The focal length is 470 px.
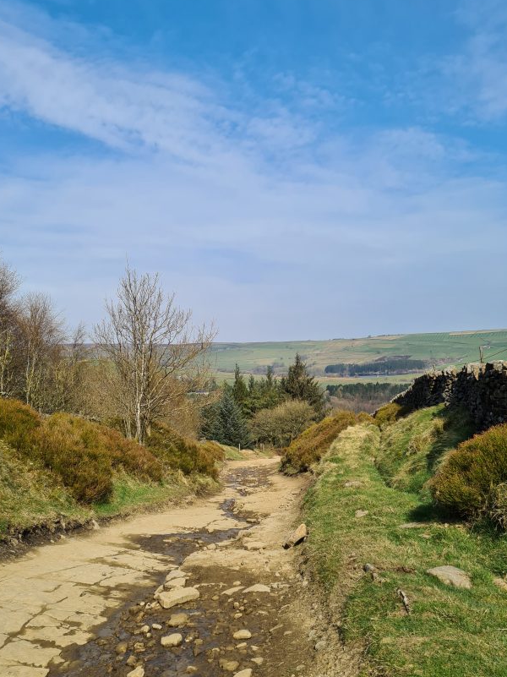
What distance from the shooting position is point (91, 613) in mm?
6491

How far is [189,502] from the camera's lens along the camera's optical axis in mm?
16417

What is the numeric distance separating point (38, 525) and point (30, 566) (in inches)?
81.1

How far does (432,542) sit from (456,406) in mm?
8357

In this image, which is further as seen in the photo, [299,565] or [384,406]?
[384,406]

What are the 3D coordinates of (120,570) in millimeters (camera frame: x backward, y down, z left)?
(-8374, 4222, 2411)

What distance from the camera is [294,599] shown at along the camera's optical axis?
6847mm

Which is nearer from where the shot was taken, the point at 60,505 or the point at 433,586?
the point at 433,586

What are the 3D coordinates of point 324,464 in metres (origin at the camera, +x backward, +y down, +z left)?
(-18.14, 4.91, -2.72)

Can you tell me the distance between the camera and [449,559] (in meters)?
6.43

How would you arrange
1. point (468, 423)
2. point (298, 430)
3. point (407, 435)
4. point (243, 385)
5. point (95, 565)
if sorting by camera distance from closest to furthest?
1. point (95, 565)
2. point (468, 423)
3. point (407, 435)
4. point (298, 430)
5. point (243, 385)

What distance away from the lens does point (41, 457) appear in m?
12.3

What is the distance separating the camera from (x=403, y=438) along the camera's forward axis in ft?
52.0

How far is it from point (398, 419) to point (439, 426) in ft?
28.7

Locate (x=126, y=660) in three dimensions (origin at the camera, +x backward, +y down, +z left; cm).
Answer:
(-534, 375, 148)

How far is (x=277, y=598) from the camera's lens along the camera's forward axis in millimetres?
7032

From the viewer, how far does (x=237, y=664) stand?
17.0 ft

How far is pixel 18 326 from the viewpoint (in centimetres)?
3904

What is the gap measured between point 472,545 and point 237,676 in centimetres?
390

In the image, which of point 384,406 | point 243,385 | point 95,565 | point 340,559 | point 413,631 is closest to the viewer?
point 413,631

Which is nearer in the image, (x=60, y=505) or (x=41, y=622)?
(x=41, y=622)

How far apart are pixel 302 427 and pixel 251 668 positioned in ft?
151

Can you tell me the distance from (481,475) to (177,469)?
529 inches
